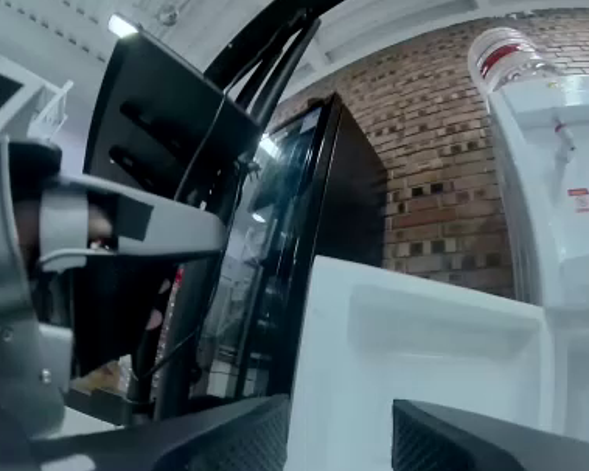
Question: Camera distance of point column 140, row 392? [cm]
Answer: Close to 38.9cm.

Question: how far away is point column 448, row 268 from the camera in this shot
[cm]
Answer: 59.1cm or so.

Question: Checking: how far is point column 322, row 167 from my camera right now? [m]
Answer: 0.546m or so.

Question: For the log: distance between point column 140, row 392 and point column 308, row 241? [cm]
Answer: ~47.3cm

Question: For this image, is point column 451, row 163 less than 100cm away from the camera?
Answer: yes

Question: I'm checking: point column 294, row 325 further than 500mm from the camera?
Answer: no

